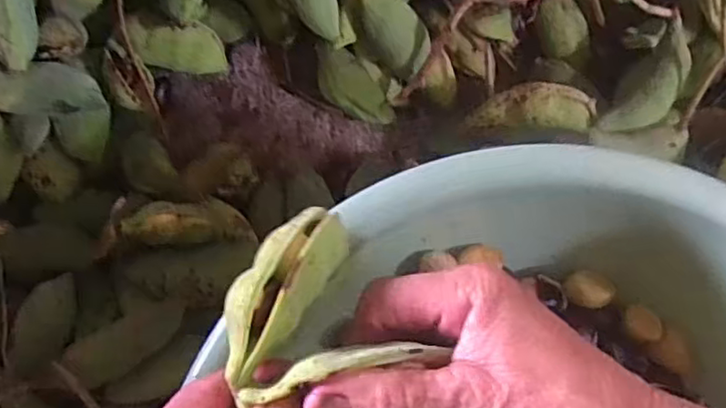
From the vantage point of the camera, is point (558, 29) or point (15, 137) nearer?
point (15, 137)

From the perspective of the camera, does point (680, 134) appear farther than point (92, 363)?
Yes

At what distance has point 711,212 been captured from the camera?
32.2 centimetres

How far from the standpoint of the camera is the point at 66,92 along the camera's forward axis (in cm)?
42.2

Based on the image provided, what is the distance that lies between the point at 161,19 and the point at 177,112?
0.07 metres

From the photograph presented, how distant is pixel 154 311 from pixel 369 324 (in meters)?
0.23

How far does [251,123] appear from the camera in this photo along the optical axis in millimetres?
503

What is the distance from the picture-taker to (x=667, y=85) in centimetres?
44.3

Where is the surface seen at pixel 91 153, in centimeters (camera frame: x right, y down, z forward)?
(-19.3, -3.6, 45.9)

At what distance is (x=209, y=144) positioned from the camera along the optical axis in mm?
495

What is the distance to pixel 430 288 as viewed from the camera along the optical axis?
247 mm

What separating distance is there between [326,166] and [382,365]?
26.2 cm

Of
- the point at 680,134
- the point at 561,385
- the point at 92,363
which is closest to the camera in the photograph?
the point at 561,385

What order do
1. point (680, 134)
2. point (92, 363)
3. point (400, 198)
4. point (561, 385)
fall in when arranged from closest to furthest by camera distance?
point (561, 385)
point (400, 198)
point (92, 363)
point (680, 134)

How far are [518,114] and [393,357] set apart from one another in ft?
0.85

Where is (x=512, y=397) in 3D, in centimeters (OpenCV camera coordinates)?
(5.0, 6.5, 22.0)

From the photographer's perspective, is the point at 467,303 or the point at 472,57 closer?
the point at 467,303

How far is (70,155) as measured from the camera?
1.485 feet

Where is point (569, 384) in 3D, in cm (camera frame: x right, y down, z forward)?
(6.9, 6.1, 22.0)

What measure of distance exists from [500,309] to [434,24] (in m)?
0.30

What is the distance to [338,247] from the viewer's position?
0.27m

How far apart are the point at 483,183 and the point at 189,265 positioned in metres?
0.21

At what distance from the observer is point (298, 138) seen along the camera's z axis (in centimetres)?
50.1
